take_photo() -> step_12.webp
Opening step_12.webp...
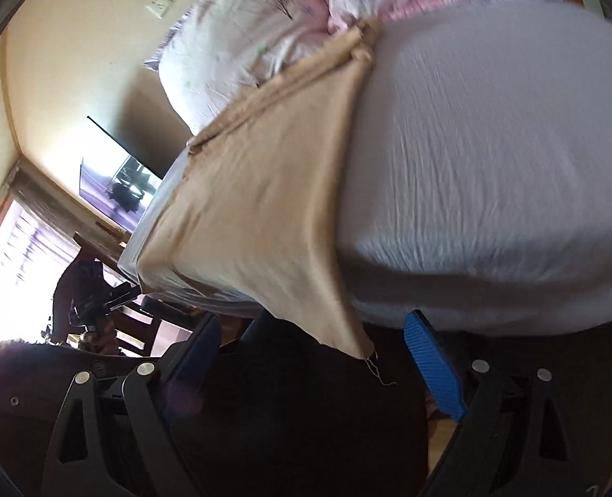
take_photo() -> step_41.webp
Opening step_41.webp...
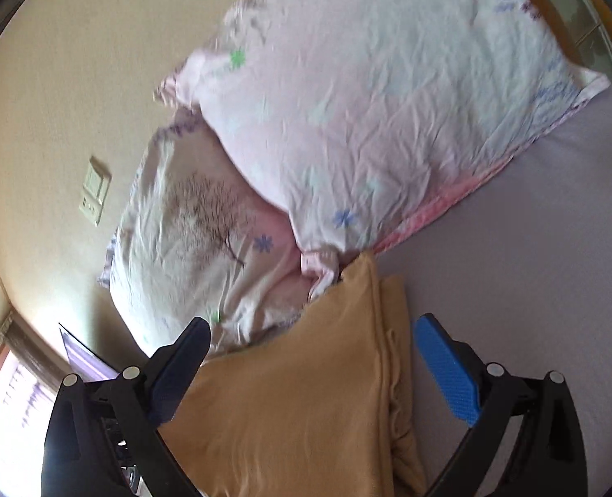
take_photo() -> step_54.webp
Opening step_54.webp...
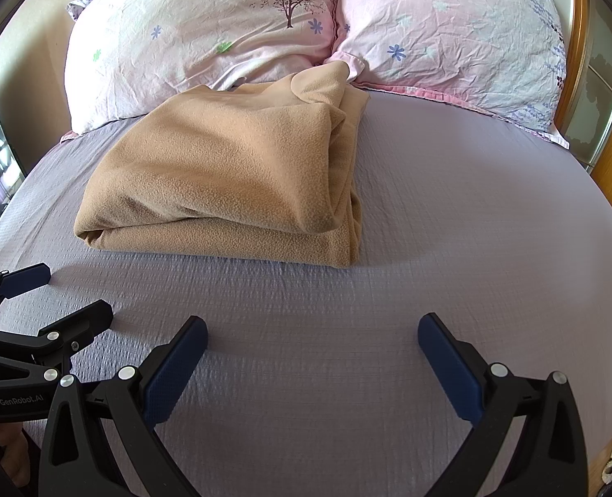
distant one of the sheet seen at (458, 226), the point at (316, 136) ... the sheet seen at (458, 226)
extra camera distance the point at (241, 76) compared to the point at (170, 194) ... 177 millimetres
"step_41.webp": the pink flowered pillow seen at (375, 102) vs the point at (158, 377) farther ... the pink flowered pillow seen at (375, 102)
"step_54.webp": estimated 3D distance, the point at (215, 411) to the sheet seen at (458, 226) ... 184 millimetres
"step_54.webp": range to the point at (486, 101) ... 283 millimetres
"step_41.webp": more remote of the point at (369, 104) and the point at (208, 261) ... the point at (208, 261)
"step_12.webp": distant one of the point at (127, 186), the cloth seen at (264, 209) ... the point at (127, 186)
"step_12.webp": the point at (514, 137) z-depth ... 79 millimetres
